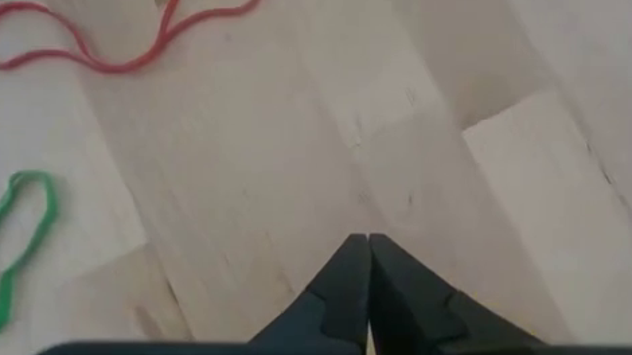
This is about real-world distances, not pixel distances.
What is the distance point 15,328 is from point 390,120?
18.5 centimetres

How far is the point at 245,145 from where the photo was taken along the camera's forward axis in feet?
0.630

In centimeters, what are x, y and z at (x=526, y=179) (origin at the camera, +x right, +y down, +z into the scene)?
(8.9, 0.1, 18.2)

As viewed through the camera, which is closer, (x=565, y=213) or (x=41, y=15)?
(x=565, y=213)

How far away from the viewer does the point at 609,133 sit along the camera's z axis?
0.597ft

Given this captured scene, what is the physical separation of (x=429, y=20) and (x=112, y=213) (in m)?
0.163

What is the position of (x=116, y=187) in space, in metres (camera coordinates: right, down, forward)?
(-0.088, 0.004, 0.193)

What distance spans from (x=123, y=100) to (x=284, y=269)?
0.105 m

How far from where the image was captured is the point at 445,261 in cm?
17.9

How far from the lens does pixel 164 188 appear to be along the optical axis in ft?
0.628

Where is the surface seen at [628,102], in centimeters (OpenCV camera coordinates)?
(13.4, -3.2, 18.3)

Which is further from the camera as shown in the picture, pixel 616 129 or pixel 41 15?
pixel 41 15

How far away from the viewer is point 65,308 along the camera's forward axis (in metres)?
0.187

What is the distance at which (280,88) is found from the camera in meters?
0.195

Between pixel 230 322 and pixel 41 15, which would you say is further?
pixel 41 15

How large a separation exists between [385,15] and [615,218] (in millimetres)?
130

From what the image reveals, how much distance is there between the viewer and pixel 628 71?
0.185m

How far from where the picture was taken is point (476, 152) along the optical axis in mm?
185

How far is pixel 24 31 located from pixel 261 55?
11.3cm

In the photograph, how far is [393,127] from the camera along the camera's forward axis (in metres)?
0.189

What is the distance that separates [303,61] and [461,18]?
73 mm
